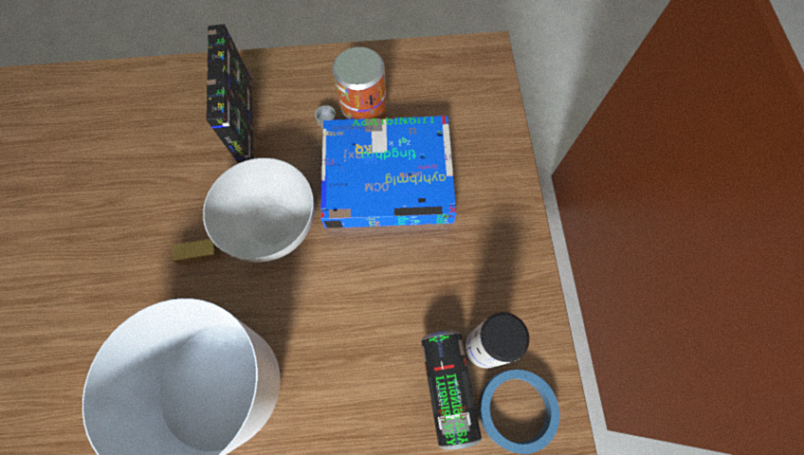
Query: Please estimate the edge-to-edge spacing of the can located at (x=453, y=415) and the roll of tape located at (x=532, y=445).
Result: 0.6 centimetres
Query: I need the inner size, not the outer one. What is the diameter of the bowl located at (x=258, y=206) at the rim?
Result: 14.4 centimetres
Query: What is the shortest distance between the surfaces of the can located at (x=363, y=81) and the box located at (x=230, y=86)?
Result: 14.6 centimetres
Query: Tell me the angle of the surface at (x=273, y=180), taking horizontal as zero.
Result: 54°
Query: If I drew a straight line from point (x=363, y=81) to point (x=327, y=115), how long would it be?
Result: 12.9 centimetres
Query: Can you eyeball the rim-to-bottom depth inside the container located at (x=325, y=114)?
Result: 1.5 centimetres
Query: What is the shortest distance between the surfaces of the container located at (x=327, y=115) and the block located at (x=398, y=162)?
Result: 0.9 centimetres
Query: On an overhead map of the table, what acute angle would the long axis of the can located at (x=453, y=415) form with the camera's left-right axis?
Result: 81°
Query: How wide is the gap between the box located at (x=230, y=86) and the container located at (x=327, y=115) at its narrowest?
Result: 10.4 centimetres
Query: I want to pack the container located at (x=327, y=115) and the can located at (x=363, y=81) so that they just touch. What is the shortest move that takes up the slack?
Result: 1.0 centimetres
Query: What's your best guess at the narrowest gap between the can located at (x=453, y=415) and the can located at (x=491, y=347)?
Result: 0.5 centimetres
